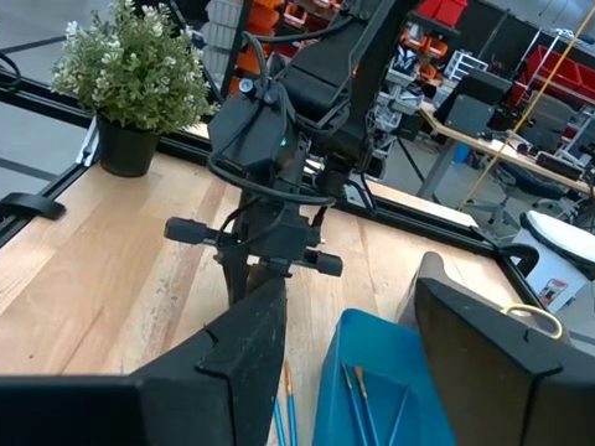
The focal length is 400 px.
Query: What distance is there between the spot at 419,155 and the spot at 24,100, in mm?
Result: 3795 millimeters
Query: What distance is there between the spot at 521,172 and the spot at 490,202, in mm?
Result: 532 millimeters
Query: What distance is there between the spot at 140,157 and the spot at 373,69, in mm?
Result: 352 millimeters
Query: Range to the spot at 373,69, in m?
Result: 0.570 meters
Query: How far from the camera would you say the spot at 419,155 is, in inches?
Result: 157.7 inches
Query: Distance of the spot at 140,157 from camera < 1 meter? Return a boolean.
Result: True
